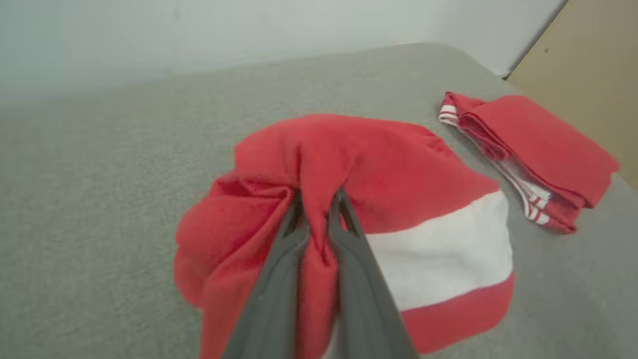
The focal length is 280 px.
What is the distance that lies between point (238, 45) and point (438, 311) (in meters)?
0.497

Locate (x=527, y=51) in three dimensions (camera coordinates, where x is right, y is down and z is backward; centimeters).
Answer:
(80.9, -49.9, -104.6)

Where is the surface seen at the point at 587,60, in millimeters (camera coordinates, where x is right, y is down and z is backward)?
(928, -414, -910)

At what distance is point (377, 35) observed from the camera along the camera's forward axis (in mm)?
619

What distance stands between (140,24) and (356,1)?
37.8 cm

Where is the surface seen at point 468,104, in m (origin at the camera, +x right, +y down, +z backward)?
(0.180, -0.090, -0.327)

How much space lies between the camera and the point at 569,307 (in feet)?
0.734

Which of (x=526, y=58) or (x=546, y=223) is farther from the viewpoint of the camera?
(x=526, y=58)

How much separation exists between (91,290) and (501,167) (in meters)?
0.365

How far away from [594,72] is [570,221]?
1.040m

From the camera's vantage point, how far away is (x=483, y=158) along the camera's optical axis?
302mm

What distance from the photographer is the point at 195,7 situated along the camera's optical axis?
394mm

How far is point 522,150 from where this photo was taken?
0.928ft

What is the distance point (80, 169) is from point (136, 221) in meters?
0.064

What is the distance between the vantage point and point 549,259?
0.247 meters

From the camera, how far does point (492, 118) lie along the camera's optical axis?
304 millimetres

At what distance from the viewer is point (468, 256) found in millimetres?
110

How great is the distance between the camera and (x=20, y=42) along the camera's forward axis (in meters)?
0.312

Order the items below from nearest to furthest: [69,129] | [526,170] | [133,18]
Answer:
[69,129] < [526,170] < [133,18]

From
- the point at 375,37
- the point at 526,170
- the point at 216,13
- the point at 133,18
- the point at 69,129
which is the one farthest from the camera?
the point at 375,37

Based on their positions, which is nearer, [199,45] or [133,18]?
[133,18]

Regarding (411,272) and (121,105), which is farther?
(121,105)

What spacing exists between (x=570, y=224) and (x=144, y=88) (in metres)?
0.433
